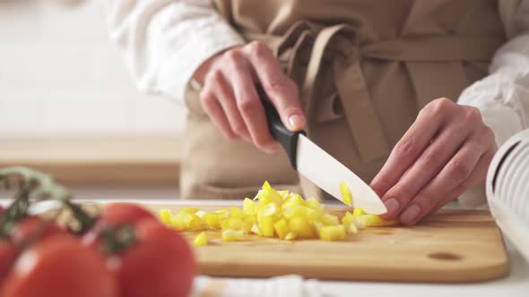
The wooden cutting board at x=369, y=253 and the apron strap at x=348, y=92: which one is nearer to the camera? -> the wooden cutting board
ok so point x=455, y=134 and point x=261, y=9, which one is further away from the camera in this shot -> point x=261, y=9
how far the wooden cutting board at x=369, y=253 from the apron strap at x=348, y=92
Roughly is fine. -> approx. 0.4 metres
